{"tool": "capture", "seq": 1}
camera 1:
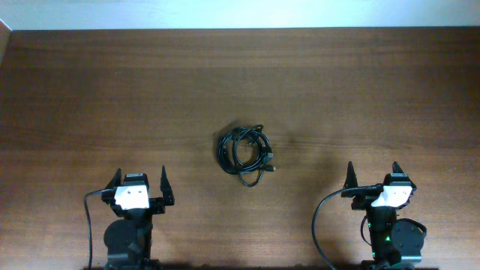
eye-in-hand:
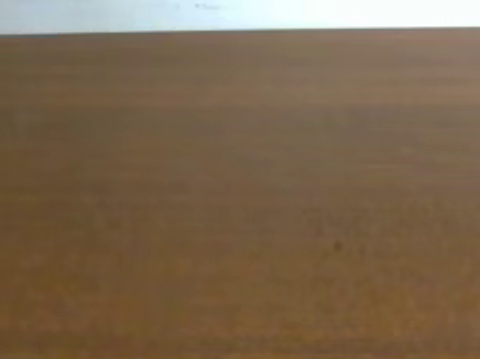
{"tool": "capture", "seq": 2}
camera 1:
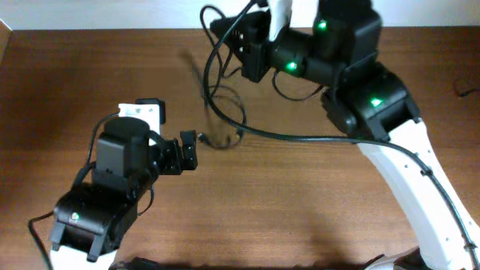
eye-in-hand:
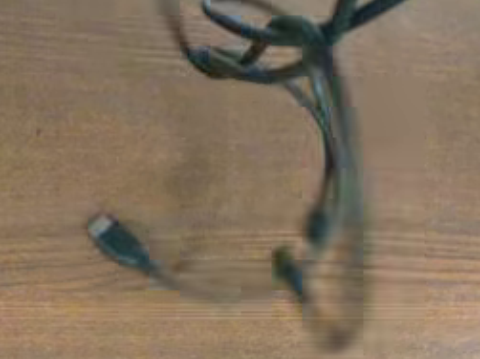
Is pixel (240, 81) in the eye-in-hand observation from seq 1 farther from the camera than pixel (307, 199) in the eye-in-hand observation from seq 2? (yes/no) Yes.
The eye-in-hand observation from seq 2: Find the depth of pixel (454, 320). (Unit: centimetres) 45.3
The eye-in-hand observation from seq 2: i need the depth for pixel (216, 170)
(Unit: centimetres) 44.4
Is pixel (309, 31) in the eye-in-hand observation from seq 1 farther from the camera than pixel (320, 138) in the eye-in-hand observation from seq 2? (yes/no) Yes.
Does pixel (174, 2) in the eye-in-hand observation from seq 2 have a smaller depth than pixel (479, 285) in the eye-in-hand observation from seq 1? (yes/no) No.
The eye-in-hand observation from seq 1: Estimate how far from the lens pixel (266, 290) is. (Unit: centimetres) 33.5
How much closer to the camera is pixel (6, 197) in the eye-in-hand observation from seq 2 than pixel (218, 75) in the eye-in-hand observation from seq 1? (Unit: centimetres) 14.2
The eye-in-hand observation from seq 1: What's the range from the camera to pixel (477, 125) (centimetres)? 46.9
